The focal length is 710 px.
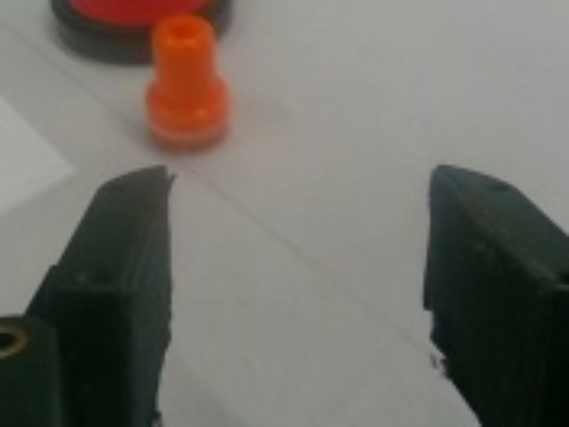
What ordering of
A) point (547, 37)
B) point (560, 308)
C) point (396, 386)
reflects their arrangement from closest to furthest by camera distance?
1. point (560, 308)
2. point (396, 386)
3. point (547, 37)

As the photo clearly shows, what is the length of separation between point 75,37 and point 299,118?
90 mm

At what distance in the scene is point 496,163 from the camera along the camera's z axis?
21.9 cm

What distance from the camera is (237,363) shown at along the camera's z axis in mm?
169

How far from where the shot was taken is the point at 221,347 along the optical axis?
17.2 cm

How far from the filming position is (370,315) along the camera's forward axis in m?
0.180

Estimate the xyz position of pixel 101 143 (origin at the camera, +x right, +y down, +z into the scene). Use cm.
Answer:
(-5.8, -2.2, 21.8)

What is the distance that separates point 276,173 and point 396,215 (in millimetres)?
38

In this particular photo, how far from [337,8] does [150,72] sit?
0.268ft

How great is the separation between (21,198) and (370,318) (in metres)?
0.105

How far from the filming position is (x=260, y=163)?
21.5 centimetres

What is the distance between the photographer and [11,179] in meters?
0.207

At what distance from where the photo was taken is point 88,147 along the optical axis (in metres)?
0.217

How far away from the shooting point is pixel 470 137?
0.226 m

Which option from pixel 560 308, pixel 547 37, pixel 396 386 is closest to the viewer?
pixel 560 308

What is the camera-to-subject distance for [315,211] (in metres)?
0.203

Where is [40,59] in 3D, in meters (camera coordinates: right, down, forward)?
(-0.089, -0.056, 0.248)

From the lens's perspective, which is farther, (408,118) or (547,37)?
(547,37)

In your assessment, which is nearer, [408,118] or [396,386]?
[396,386]

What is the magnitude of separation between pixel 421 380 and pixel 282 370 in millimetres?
32

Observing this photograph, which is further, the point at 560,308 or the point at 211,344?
the point at 211,344

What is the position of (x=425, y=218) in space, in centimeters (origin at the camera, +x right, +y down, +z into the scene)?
(3.9, 0.1, 20.2)
